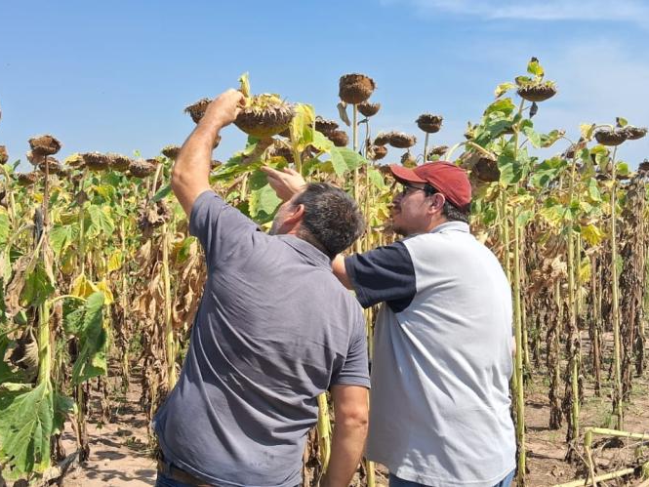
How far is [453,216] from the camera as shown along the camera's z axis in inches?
102

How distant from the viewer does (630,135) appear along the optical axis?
18.7ft

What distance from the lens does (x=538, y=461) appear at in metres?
5.87

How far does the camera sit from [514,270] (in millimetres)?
4871

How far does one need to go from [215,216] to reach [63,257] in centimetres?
383

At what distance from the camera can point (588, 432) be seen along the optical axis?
2.63 m

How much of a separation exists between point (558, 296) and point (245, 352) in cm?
444

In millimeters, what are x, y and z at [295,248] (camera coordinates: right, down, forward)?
(-80, 13, 2084)

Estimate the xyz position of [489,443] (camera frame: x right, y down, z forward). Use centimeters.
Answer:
(52, 63, 241)

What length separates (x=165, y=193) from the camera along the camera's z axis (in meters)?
2.82

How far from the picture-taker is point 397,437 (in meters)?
2.44

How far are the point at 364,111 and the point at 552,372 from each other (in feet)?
8.76

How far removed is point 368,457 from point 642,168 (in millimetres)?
7057

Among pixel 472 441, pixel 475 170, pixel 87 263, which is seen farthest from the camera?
pixel 87 263

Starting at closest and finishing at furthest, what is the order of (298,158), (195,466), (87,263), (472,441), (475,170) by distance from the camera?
(195,466) < (472,441) < (298,158) < (475,170) < (87,263)

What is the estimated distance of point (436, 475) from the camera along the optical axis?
237 cm

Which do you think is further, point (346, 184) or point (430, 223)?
point (346, 184)

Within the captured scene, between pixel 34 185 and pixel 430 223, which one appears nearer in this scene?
pixel 430 223

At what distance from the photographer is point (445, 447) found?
93.1 inches

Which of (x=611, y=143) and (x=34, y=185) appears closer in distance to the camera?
(x=611, y=143)

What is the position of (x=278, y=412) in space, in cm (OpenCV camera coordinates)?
(-12, 46, 207)

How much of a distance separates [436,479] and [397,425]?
0.20 metres

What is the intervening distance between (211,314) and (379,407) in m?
0.75
